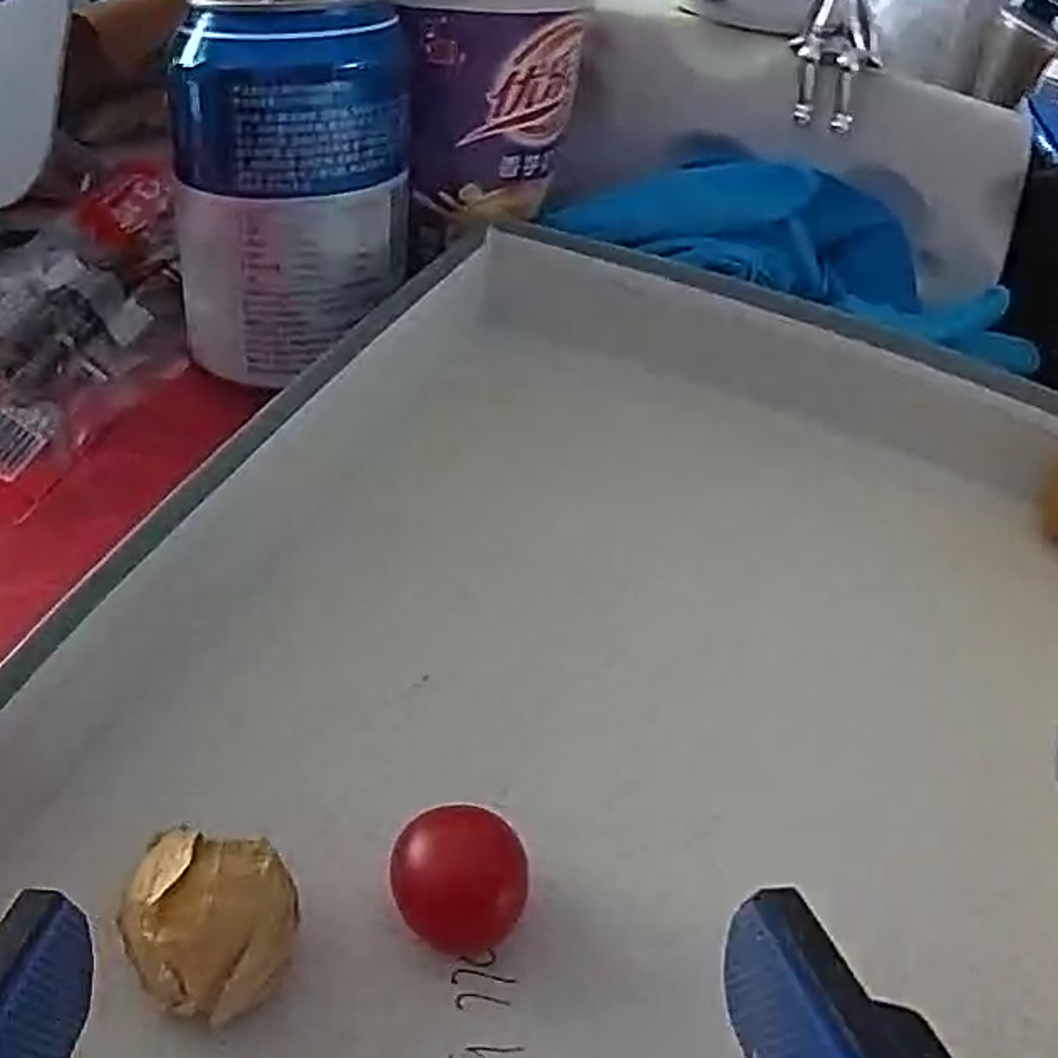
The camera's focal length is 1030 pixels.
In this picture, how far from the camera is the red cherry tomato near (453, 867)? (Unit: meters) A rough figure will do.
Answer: About 0.15 meters from the camera.
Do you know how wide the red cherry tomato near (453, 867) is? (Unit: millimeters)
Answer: Around 22 millimeters, I'd say.
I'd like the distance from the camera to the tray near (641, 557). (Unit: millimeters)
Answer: The camera is 234 millimeters from the tray near (641, 557).
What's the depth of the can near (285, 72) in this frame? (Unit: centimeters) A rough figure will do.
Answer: Roughly 22 centimeters from the viewpoint.
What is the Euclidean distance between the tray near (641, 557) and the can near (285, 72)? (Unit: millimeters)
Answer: About 144 millimeters apart.
